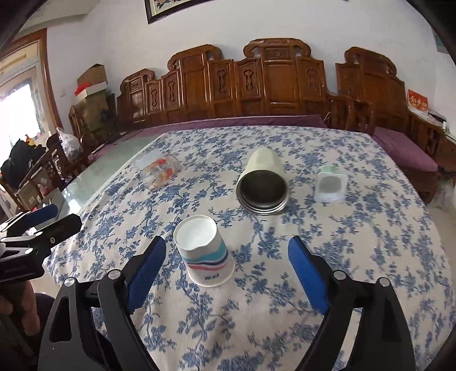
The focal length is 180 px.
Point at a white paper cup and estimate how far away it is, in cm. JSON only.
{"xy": [205, 251], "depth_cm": 18.3}
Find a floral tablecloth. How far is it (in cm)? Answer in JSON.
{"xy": [256, 285], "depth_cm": 21.2}
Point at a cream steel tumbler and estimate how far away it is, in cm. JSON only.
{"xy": [263, 182], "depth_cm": 31.1}
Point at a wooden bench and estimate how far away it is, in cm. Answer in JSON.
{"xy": [256, 85], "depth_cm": 115.7}
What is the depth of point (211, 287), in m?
0.22
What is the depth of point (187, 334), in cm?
16.5
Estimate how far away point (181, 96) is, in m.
1.37
